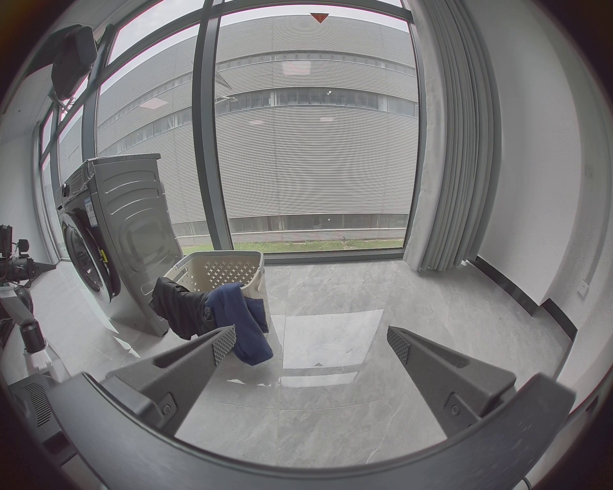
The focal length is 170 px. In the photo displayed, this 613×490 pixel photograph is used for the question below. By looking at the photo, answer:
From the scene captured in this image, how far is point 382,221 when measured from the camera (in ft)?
3.96

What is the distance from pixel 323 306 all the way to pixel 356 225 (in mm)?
666

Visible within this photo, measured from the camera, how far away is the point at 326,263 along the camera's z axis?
48.53 inches

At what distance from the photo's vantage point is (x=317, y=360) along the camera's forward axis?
1.878 ft

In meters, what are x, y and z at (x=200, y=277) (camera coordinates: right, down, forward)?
(-0.498, 0.155, 0.697)

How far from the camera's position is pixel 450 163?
725 millimetres

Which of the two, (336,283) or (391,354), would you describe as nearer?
(391,354)

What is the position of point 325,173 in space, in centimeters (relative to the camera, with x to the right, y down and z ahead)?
(13.1, -46.7, 105.0)

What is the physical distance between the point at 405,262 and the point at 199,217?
1624 mm

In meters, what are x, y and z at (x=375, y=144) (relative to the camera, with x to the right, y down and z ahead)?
(0.466, -0.670, 0.966)

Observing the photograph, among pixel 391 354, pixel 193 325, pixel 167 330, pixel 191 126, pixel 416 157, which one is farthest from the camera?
pixel 416 157

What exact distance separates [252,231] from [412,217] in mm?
1238

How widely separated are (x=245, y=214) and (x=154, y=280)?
719 millimetres

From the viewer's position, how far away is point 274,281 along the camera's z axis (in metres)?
1.05

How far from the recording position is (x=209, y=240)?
119.7cm

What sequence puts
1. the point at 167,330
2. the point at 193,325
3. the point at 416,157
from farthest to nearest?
the point at 416,157
the point at 167,330
the point at 193,325

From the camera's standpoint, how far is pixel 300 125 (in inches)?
35.69

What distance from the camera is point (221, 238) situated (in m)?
1.07

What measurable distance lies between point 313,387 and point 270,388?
15.0 centimetres

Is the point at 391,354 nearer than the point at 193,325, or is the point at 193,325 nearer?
the point at 193,325

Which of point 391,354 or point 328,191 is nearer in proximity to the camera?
point 391,354

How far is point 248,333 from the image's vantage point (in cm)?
46.0

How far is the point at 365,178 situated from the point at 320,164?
0.33 metres
